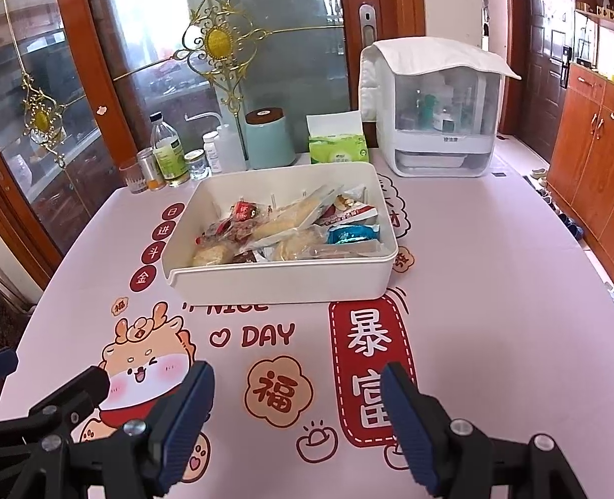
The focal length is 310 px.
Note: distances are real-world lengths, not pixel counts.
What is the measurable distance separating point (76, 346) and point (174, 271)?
0.255 m

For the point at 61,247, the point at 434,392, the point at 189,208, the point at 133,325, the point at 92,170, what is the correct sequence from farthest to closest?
1. the point at 92,170
2. the point at 61,247
3. the point at 189,208
4. the point at 133,325
5. the point at 434,392

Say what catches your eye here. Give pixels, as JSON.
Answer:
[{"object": "blue packet", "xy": [351, 233]}]

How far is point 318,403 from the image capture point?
310 mm

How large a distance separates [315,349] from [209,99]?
65.7 cm

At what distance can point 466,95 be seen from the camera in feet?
1.651

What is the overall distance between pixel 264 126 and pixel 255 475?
24.89 inches

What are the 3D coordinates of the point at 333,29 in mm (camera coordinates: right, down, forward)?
(65, -520, 588)

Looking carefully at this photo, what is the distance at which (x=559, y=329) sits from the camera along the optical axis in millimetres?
327

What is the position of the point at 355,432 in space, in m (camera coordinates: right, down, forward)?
(0.053, 0.191, 0.280)

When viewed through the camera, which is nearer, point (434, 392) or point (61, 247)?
point (434, 392)

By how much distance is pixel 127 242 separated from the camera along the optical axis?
58.3 cm

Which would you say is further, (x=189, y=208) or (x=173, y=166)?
(x=173, y=166)

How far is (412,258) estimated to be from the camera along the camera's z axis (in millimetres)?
457

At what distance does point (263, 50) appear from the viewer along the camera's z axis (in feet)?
2.025

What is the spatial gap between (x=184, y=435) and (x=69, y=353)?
1.601 feet

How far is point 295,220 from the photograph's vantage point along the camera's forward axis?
1.433ft

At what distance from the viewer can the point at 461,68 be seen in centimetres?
46.2
